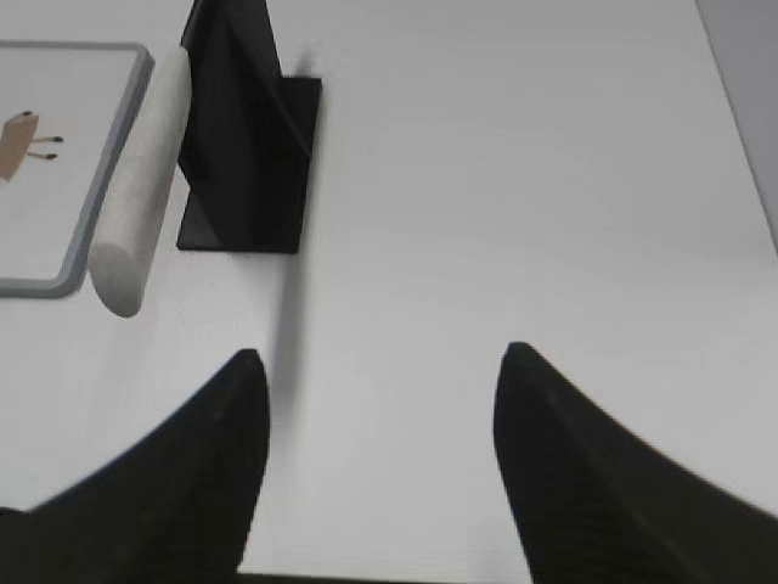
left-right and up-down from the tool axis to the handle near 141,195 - 0.09 m to the left / 0.00 m up
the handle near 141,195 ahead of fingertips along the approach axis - 0.12 m
